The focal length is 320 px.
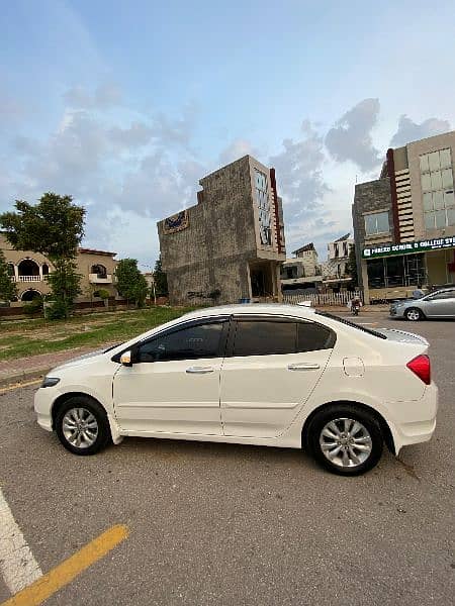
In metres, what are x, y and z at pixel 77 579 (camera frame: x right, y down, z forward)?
(-0.91, 1.68, 1.93)

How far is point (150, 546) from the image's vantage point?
216 centimetres

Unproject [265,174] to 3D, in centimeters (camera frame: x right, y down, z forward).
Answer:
(337, -1146, 2823)

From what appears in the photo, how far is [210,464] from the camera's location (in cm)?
309

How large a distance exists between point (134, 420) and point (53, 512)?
97 cm

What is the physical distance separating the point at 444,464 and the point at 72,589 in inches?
123

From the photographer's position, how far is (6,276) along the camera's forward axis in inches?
1020

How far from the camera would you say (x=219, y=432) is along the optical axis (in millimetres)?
3074

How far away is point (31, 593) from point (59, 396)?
1865 mm

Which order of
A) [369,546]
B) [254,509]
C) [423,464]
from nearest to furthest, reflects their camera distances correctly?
[369,546] < [254,509] < [423,464]

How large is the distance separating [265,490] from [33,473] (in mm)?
2268

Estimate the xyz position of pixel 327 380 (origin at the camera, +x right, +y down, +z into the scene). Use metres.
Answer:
(0.88, 0.68, 2.80)

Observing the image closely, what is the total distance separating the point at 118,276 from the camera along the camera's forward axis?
38.7 meters

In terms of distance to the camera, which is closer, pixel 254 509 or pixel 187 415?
pixel 254 509

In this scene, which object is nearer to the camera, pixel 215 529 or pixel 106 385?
pixel 215 529

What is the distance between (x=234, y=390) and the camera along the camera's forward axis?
2.97 metres

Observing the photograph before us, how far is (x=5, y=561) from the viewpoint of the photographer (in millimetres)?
2098

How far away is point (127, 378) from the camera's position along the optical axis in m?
3.24

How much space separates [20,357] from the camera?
8898 mm

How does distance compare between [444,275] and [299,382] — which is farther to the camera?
[444,275]

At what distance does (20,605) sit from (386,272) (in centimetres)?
2517

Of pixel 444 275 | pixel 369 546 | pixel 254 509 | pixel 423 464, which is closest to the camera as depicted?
pixel 369 546

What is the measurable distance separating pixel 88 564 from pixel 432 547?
2.21 m
